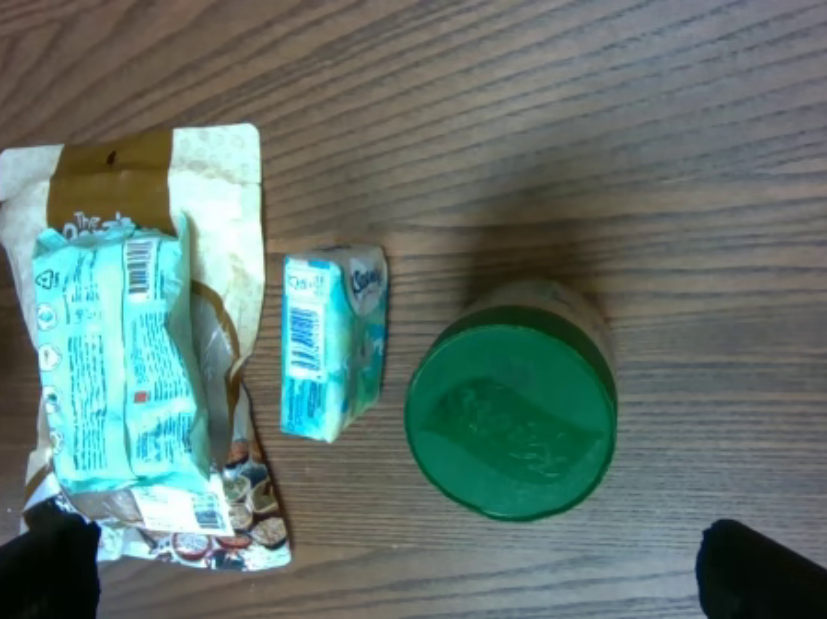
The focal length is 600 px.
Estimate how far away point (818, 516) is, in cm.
24.2
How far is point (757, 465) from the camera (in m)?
0.24
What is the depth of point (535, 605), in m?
0.29
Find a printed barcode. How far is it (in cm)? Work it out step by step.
Location: (137, 255)
Edges: (140, 242), (140, 295)
Apparent span = 295 - 242 = 53 px
Actual span ≈ 2.4 cm
Depth = focal length * actual span / apparent span = 600 * 2.4 / 53 = 27.2 cm
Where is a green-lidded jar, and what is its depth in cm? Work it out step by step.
Location: (514, 397)
Edges: (407, 400), (616, 400)
Apparent span = 616 - 407 = 209 px
Actual span ≈ 6.2 cm
Depth = focal length * actual span / apparent span = 600 * 6.2 / 209 = 17.8 cm
